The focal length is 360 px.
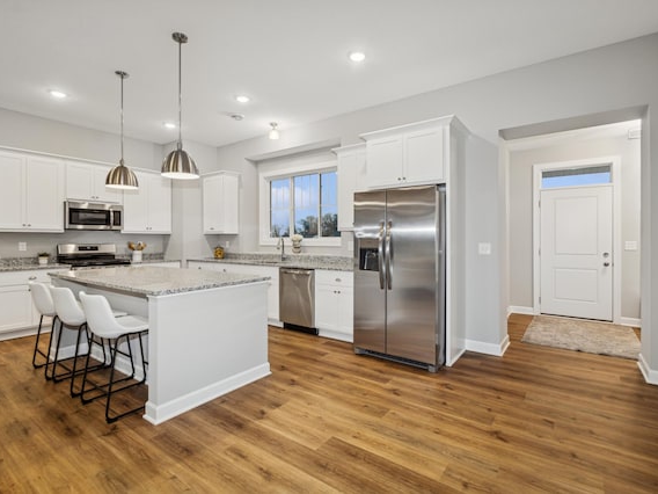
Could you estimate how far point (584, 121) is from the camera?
133 inches

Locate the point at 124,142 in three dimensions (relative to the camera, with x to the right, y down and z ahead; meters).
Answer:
(-3.30, -1.69, 5.79)

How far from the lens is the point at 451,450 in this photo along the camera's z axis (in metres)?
2.11

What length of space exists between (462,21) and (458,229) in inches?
73.1

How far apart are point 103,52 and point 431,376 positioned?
4.16m

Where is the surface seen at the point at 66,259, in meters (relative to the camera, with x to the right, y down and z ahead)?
(-3.68, 0.17, 5.03)

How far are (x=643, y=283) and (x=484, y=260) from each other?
1310 mm

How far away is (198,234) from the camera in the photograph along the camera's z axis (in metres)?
6.29

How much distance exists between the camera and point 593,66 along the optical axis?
322 centimetres

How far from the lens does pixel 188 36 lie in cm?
300

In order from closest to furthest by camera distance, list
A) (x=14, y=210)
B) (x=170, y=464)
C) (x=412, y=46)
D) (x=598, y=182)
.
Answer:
(x=170, y=464), (x=412, y=46), (x=14, y=210), (x=598, y=182)

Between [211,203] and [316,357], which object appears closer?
[316,357]

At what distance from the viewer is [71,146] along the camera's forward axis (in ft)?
17.2

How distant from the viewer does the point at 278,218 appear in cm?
615

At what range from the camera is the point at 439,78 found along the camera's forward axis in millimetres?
3768

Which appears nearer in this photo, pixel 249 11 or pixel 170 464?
pixel 170 464

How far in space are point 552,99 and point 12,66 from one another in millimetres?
5209

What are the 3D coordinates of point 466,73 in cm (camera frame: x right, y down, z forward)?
(140, -176, 367)

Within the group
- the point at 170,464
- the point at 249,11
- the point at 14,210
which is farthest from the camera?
the point at 14,210

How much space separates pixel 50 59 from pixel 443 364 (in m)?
4.71

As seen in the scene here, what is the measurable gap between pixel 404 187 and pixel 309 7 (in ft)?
5.75

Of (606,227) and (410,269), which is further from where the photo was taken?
(606,227)

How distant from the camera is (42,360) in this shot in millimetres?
3654
